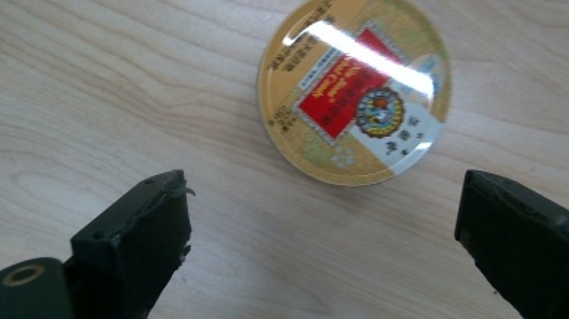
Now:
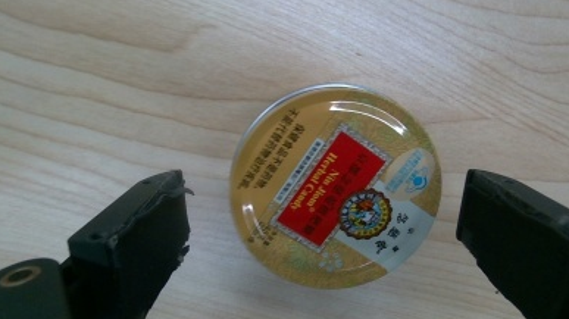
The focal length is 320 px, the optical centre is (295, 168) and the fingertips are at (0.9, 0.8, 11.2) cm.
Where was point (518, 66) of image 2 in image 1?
[523, 16]
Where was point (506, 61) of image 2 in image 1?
[512, 9]
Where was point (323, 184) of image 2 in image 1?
[345, 76]
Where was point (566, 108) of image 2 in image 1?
[563, 61]
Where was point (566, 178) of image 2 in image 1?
[562, 130]
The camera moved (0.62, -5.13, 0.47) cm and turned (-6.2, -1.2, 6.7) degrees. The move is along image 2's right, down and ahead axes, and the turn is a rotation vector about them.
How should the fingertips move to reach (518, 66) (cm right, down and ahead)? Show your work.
Match in image 1: (523, 16)
Lens distortion: small
Without the rotation = (523, 16) rotated by (6.2, 1.2, -6.7) degrees = (526, -61)
Disparity in y = -61 − 66 = -127 px
Pixels from centre = -61 − 168 = -229 px
Depth = (focal length × move down − pixels from centre × move ahead) ÷ disparity = (320 × (-5.13) − (-229) × 0.47) ÷ (-127) = (-1641.6 − (-107.63)) ÷ (-127) = -1533.97 ÷ (-127) = 12.1 cm
Right of the camera = (x − centre x) × depth ÷ focal length = (518 − 295) × 12.1 ÷ 320 = 8.4 cm
Down from the camera = (y − centre y) × depth ÷ focal length = (66 − 168) × 12.1 ÷ 320 = -3.9 cm
Offset = (right, down, depth) − fingertips = (8.4, -3.9, 12.1) − (0.9, 0.8, 11.2) = (7.5, -4.7, 0.9) cm
Would closing now pinch that exact spot? no
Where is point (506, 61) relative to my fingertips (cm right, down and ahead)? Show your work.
Match in image 1: (512, 9)
Lens distortion: small
Without the rotation = (512, 9) rotated by (6.2, 1.2, -6.7) degrees = (513, -67)
Disparity in y = -67 − 61 = -128 px
Pixels from centre = -67 − 168 = -235 px
Depth = (focal length × move down − pixels from centre × move ahead) ÷ disparity = (320 × (-5.13) − (-235) × 0.47) ÷ (-128) = (-1641.6 − (-110.45)) ÷ (-128) = -1531.15 ÷ (-128) = 12.0 cm
Right of the camera = (x − centre x) × depth ÷ focal length = (506 − 295) × 12.0 ÷ 320 = 7.9 cm
Down from the camera = (y − centre y) × depth ÷ focal length = (61 − 168) × 12.0 ÷ 320 = -4.0 cm
Offset = (right, down, depth) − fingertips = (7.9, -4.0, 12.0) − (0.9, 0.8, 11.2) = (7.0, -4.8, 0.8) cm
Would closing now pinch that exact spot? no
